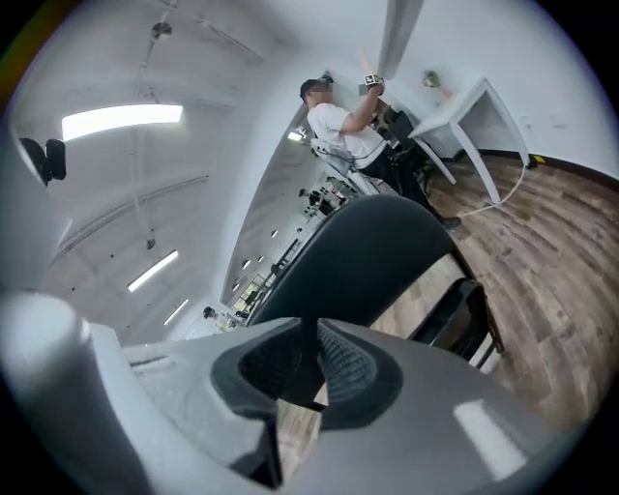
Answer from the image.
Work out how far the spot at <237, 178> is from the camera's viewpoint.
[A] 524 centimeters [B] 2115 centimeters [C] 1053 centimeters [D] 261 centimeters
[D]
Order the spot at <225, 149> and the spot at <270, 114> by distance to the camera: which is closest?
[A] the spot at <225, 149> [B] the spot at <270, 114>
[B]
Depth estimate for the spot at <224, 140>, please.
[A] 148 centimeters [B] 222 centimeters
[B]
